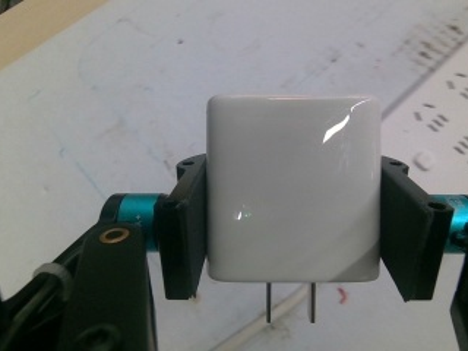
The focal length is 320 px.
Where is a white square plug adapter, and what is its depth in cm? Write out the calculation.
Pixel: (293, 146)
Opposite edges: (293, 97), (293, 281)
Apparent size = 281 − 97 = 184 px
Physical size ≈ 5.2 cm
Depth = focal length × physical size / apparent size = 320 × 5.2 / 184 = 9.0 cm
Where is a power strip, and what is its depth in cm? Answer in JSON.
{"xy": [461, 127], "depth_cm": 24.4}
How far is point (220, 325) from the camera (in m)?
0.23
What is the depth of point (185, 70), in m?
0.30
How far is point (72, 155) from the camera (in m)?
0.27
